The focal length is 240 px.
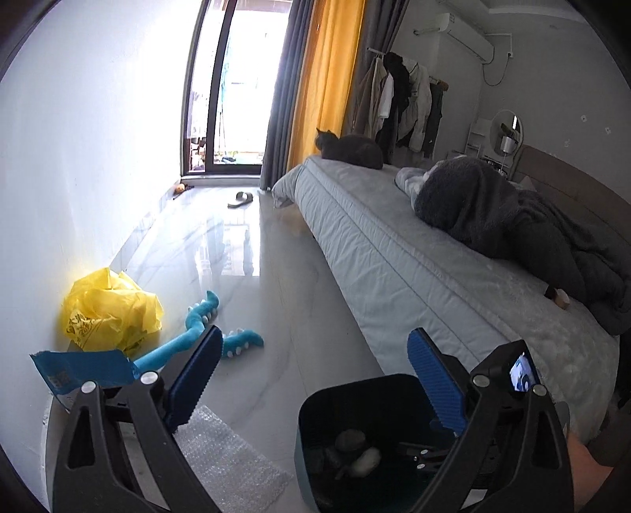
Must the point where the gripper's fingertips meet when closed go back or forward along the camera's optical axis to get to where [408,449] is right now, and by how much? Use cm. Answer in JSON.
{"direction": "forward", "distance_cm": 5.0}

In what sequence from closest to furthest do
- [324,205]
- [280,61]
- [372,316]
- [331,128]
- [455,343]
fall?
[455,343]
[372,316]
[324,205]
[280,61]
[331,128]

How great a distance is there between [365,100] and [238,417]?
6.401ft

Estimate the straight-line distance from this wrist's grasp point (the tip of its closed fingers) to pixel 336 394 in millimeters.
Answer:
251

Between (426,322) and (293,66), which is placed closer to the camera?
(426,322)

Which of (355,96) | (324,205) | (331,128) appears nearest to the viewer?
(324,205)

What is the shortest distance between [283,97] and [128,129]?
1.152m

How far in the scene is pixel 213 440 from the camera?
413 mm

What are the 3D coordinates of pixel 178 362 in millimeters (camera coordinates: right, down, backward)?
(-53, 39, -78)

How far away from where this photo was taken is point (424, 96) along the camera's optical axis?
5.144 feet

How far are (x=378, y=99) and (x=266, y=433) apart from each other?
2.014 meters

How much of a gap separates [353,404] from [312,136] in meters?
1.805

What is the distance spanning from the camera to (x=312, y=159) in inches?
43.38

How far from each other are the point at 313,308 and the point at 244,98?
1.908 m

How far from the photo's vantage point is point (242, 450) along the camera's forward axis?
1.342 feet

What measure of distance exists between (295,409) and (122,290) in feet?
1.950

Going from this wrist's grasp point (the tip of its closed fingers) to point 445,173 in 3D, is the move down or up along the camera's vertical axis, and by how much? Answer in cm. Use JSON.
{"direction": "up", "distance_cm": 22.1}

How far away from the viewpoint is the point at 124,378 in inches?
10.00

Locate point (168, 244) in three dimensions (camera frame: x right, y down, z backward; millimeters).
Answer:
(-737, -88, -1071)

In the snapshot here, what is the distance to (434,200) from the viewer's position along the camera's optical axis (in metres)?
0.461

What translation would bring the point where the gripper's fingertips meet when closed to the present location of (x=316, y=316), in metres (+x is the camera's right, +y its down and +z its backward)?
(0.010, 0.157, -0.704)

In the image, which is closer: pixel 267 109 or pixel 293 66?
pixel 293 66

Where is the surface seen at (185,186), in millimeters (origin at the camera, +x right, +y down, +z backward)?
(-1101, -642, -1802)

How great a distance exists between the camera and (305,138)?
5.594 feet

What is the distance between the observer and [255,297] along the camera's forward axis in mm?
865

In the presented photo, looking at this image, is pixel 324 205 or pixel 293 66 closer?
pixel 324 205

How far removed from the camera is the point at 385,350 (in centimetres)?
46.2
